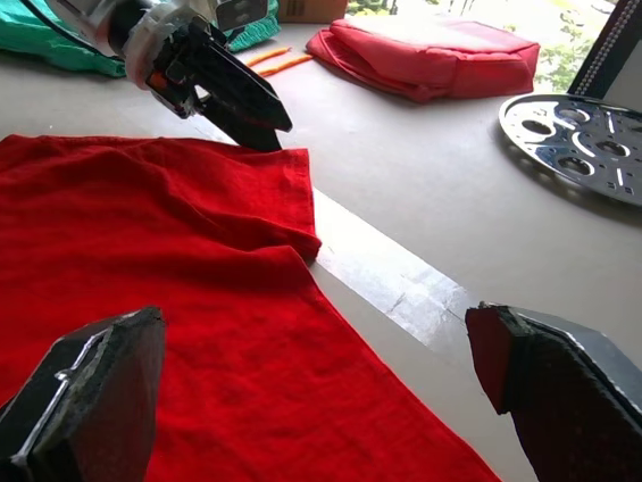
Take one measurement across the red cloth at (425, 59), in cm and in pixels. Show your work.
Physical span ~ 25.0 cm
Edges: (322, 59), (536, 59)
Apparent span = 536 - 322 = 214 px
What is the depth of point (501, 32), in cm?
55.2
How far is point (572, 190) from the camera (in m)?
0.363
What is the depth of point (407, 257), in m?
0.286
